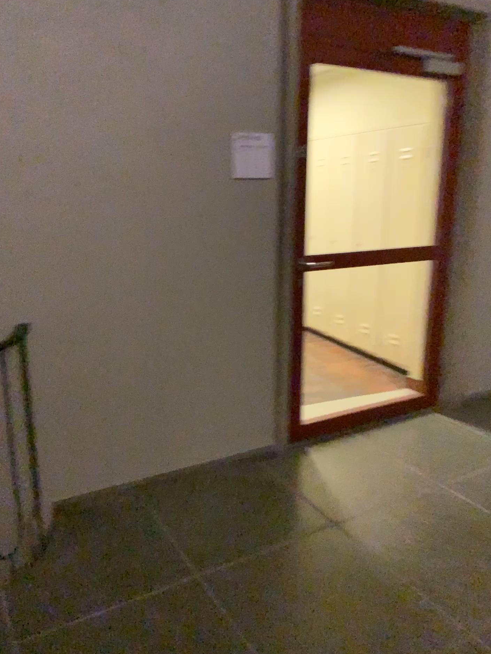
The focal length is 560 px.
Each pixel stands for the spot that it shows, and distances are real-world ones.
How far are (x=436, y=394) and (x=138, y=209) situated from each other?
2.41 metres

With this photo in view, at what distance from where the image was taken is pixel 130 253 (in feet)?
8.11

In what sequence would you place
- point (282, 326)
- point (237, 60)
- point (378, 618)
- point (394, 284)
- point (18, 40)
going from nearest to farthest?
point (378, 618)
point (18, 40)
point (237, 60)
point (282, 326)
point (394, 284)

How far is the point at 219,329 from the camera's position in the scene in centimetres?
278

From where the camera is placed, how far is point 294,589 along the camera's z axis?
208cm

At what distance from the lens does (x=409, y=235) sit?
4141mm

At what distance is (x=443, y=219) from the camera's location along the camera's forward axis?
3466 mm

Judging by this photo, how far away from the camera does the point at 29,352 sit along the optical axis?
2351 millimetres

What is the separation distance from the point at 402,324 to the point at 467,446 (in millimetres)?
1353

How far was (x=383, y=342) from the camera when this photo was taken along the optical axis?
4.59 metres

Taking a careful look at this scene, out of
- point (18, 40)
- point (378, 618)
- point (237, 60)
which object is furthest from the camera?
point (237, 60)

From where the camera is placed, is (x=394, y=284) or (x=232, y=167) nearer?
(x=232, y=167)

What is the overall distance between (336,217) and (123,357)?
2.95m

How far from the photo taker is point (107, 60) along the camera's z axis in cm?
224

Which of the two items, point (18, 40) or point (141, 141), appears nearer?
point (18, 40)

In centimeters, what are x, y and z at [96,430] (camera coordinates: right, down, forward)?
(-69, 48, 258)

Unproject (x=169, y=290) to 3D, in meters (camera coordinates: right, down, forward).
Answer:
(-0.35, -0.17, 2.60)

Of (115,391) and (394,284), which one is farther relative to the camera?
(394,284)

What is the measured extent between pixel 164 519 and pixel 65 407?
67 centimetres

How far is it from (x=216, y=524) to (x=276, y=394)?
810 millimetres

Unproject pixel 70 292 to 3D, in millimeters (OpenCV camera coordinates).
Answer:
(-748, -146, 2378)

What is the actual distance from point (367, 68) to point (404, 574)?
2.44 meters

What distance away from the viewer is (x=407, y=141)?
4076 millimetres
